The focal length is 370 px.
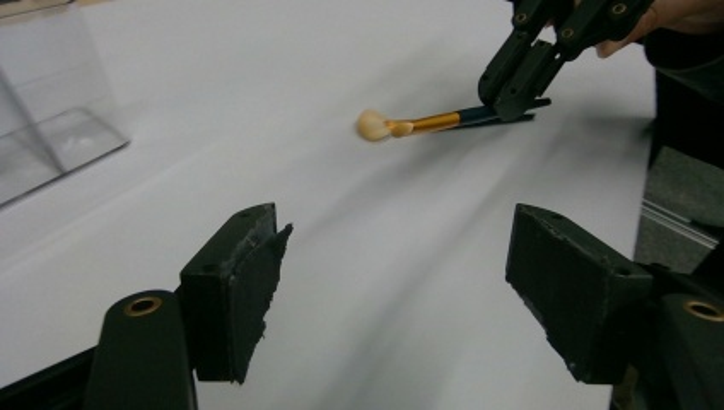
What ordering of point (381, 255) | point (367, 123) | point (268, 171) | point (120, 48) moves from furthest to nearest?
point (120, 48) > point (367, 123) > point (268, 171) > point (381, 255)

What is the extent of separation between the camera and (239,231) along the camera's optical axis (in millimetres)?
83

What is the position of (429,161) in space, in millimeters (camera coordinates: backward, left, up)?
(-265, -49, 31)

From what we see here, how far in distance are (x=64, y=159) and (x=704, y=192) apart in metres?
1.841

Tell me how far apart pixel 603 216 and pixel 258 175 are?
0.233 m

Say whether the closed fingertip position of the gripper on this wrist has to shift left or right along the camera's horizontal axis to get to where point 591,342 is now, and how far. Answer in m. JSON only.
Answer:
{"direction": "right", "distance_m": 0.034}

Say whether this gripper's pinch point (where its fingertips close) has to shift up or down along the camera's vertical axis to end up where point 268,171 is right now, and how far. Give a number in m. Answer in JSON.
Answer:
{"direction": "up", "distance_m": 0.028}

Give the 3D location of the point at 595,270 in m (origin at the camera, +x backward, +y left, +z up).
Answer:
(-0.071, -0.045, -0.013)

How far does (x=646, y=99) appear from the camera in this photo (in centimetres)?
37.8

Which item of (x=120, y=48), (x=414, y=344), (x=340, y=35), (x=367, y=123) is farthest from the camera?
(x=340, y=35)

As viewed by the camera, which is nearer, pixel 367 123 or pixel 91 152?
pixel 91 152

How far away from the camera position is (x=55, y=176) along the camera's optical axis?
21.0 centimetres

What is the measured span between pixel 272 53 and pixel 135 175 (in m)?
0.176

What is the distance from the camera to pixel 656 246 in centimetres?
114.2

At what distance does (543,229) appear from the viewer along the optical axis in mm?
86

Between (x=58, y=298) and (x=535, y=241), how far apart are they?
199 millimetres

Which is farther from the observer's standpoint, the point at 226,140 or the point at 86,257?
the point at 226,140

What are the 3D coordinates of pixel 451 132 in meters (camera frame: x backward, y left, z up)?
(-0.293, -0.072, 0.057)

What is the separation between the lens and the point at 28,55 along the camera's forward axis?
0.171 metres

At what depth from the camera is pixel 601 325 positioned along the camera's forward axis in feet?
0.227

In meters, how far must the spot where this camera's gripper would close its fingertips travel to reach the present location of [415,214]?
0.120

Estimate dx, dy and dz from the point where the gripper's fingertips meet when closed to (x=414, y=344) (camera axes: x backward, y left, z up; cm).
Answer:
(-6.2, -1.5, -6.0)

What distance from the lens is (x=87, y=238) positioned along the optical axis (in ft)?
0.620

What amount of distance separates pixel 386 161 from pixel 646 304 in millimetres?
200

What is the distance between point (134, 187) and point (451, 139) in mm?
219

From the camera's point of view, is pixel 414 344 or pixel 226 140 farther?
pixel 226 140

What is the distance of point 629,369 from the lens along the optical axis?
72 mm
